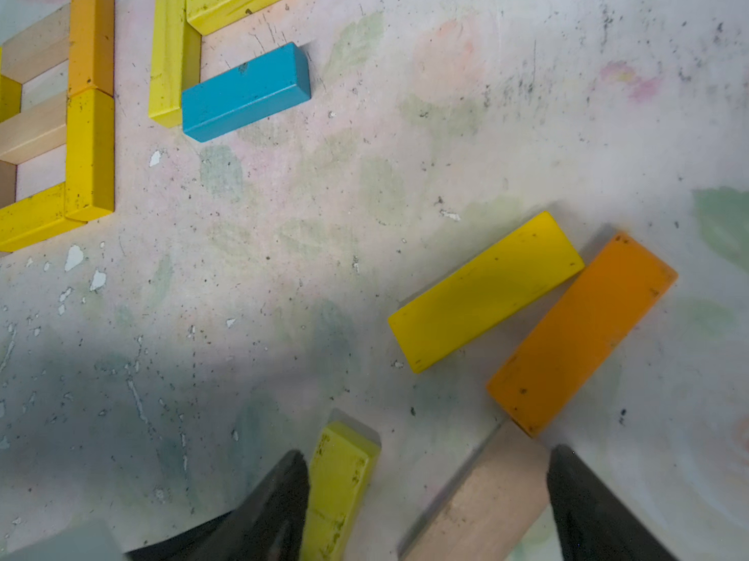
the yellow block near (532, 260) real width	1 inch.
the yellow block near (532, 260) distance from the yellow plank near (174, 69)	11 inches.
the teal block near (263, 85) length estimate	4 inches.
the yellow block near (532, 260) longest visible dimension	4 inches.
